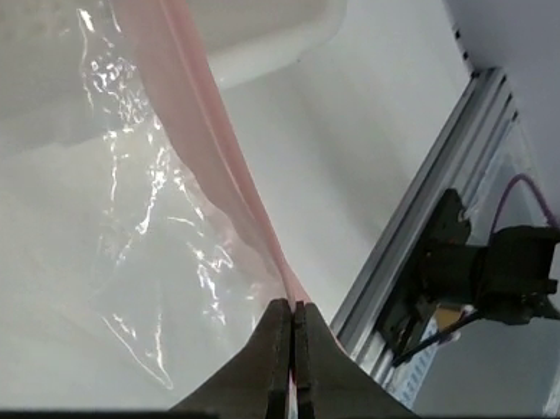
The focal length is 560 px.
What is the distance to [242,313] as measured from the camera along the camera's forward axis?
1.370 feet

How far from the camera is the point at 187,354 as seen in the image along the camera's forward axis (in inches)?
15.17

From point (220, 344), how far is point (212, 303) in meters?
0.032

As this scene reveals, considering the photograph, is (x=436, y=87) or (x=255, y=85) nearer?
(x=255, y=85)

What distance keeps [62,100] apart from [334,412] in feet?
0.956

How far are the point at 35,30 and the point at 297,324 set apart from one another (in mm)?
258

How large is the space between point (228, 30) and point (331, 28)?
0.060m

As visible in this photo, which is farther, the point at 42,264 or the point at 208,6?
the point at 208,6

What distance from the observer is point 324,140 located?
0.483m

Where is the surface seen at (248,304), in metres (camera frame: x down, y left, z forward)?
(0.072, 0.024, 0.421)

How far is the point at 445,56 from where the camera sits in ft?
2.078

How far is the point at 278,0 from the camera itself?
1.121 feet

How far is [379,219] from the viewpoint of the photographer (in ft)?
1.789

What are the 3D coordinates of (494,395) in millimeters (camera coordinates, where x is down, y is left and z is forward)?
(256, -296, 747)

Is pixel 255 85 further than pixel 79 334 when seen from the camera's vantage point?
Yes

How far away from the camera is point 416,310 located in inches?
22.39

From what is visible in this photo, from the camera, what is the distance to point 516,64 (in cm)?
72.4
